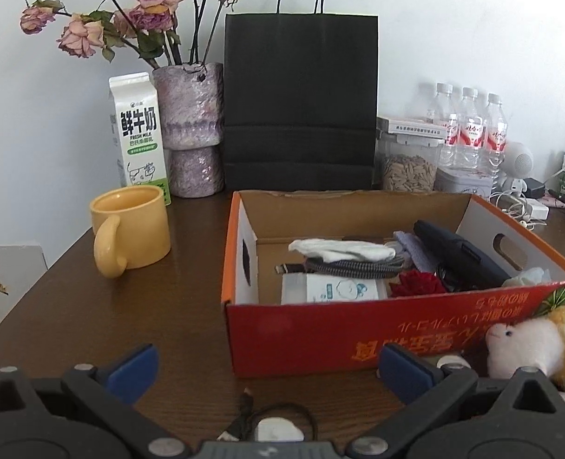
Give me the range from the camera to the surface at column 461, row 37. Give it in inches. 22.7 in.
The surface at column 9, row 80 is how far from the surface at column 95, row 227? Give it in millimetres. 628 mm.
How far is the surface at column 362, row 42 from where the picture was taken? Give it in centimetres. 49.8 cm.
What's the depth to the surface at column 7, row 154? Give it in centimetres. 67.4 cm.
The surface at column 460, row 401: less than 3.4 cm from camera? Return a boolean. False
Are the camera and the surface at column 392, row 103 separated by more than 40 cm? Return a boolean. True
